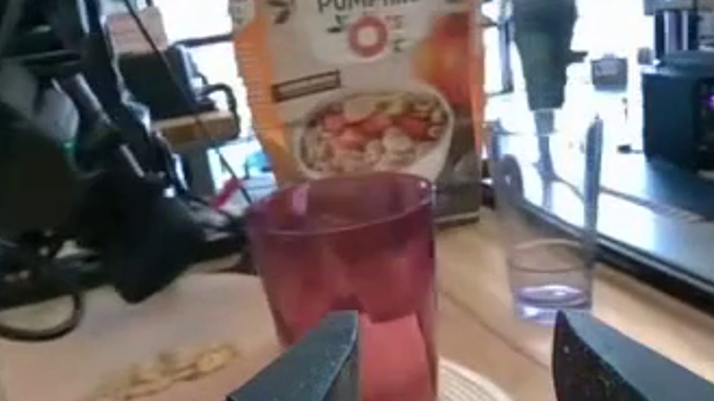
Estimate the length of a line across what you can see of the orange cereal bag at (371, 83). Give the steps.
True span: about 23.2 cm
Edge pixels: (249, 91), (483, 77)
Span in the image = sqrt((483 - 249)^2 + (91 - 77)^2) = 234 px
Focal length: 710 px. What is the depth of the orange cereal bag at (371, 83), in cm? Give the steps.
Distance from the camera = focal length * true span / span in the image = 710 * 23.2 / 234 = 70.4 cm
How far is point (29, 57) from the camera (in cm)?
36.7
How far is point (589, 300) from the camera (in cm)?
53.3
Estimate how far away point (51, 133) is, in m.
0.35
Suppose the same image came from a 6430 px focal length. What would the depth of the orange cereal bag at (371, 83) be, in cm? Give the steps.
Distance from the camera = focal length * true span / span in the image = 6430 * 23.2 / 234 = 637.5 cm
